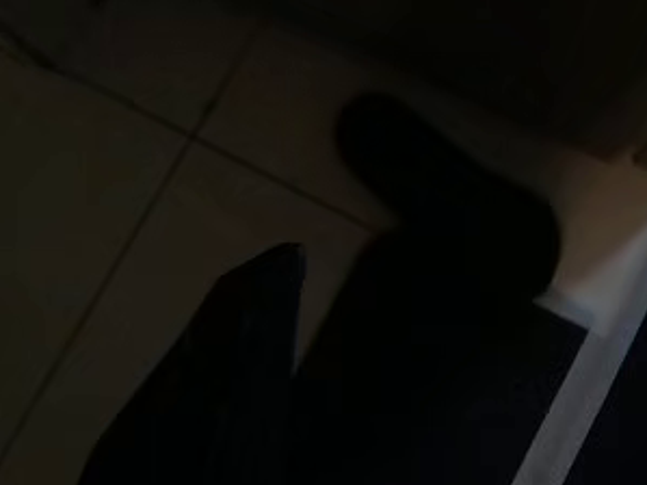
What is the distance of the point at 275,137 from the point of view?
29.26 inches

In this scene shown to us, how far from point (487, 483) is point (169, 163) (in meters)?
0.364

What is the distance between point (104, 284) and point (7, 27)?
22.4cm

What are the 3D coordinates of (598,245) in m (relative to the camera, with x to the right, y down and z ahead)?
(0.216, 0.003, 0.674)

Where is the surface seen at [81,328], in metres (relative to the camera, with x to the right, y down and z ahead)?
(-0.192, 0.067, 0.743)

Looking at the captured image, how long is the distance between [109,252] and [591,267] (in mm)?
391

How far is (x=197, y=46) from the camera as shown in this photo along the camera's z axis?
2.547 feet

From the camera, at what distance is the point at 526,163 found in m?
0.696

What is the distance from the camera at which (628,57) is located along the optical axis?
49.4 cm

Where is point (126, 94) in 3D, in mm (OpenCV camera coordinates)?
(-168, -129, 779)

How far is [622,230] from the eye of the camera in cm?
67.3

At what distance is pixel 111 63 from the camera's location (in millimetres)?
789

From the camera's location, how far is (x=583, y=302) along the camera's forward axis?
66.7 centimetres

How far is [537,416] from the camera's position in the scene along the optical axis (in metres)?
0.657

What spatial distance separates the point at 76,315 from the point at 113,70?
0.213 m

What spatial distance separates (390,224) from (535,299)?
0.422 feet

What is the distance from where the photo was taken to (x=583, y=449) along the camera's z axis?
648mm

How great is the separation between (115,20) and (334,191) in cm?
26.1
